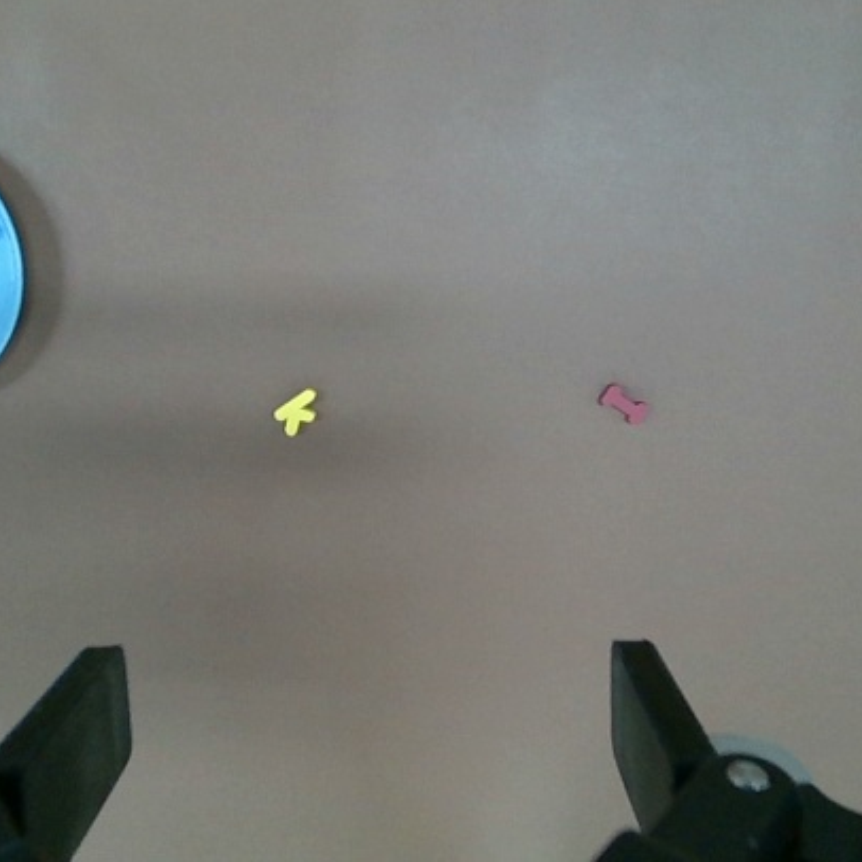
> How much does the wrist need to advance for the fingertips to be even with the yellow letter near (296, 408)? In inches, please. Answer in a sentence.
In the gripper's forward direction, the gap from the tips to the yellow letter near (296, 408) measures 16.7 in.
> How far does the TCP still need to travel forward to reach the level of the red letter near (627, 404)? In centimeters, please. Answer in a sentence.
The gripper's remaining advance to be level with the red letter near (627, 404) is 41.4 cm.
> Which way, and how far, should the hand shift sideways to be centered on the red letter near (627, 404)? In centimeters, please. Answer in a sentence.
With respect to the gripper tips, the lateral displacement of the red letter near (627, 404) is 15.7 cm right.
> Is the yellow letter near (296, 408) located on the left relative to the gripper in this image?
Yes.
